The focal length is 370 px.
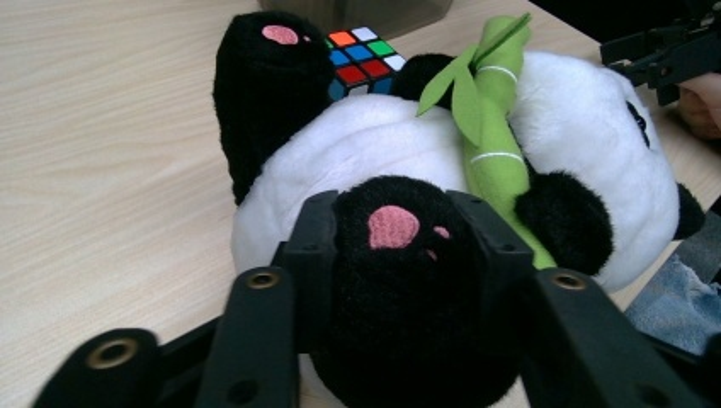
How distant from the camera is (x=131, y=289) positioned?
0.183m

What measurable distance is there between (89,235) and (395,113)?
0.177 meters

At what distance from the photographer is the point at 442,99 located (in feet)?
0.458

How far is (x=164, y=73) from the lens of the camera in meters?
0.285

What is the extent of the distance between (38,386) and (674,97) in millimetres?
505

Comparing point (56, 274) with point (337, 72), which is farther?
point (337, 72)

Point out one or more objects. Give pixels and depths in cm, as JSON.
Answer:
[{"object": "green bamboo stalk", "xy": [485, 128], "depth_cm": 12.5}]

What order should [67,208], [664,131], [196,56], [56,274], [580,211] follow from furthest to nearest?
1. [664,131]
2. [196,56]
3. [67,208]
4. [56,274]
5. [580,211]

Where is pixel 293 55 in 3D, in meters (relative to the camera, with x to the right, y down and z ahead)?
(-0.024, -0.054, 0.134)

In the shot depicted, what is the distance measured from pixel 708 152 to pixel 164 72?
1.610 feet

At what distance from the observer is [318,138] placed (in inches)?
5.20

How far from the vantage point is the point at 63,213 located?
0.202m

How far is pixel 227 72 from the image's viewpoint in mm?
136

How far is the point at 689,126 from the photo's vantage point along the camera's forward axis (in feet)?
1.193

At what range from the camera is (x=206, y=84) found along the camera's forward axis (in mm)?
286

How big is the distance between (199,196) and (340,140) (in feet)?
0.431

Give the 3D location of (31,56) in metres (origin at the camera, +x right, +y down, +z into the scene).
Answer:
(-0.244, -0.109, 0.272)

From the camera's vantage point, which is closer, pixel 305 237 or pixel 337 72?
pixel 305 237
